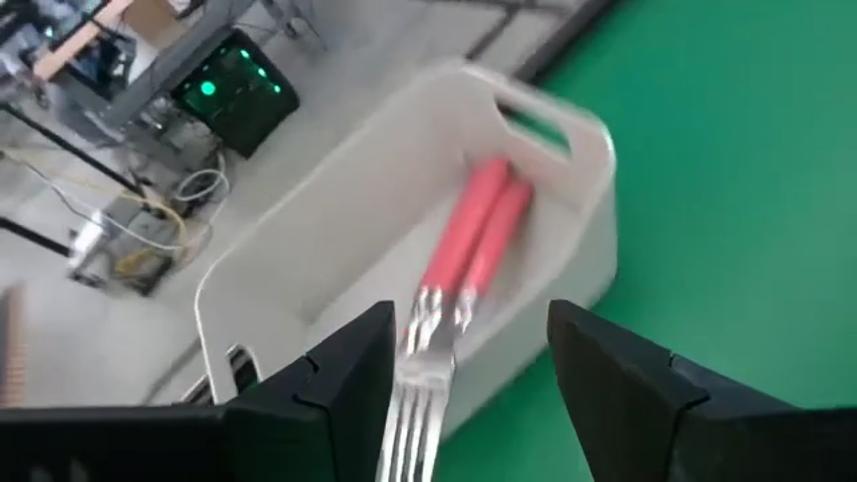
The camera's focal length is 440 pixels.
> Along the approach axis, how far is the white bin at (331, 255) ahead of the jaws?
16.3 cm
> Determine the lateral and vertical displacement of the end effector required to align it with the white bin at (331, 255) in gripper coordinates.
left: 7.6 cm; down: 4.6 cm
